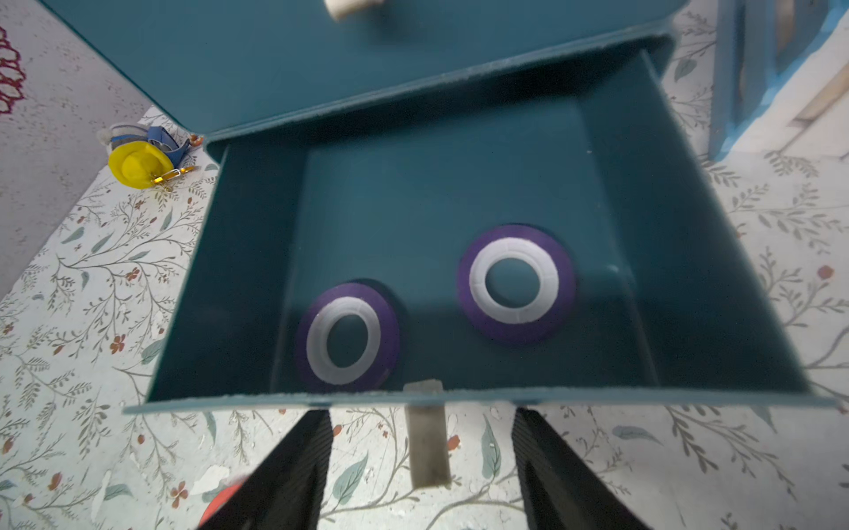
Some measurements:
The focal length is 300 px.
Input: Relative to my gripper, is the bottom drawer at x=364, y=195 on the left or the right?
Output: Left, judging by the image.
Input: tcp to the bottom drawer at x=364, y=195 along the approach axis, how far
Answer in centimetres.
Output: Close to 11 cm.
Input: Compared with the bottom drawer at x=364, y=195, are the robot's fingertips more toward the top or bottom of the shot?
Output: The robot's fingertips are nearer the bottom of the shot than the bottom drawer at x=364, y=195.
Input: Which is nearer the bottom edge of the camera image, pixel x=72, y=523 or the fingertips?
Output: Pixel x=72, y=523 is closer to the bottom edge than the fingertips.
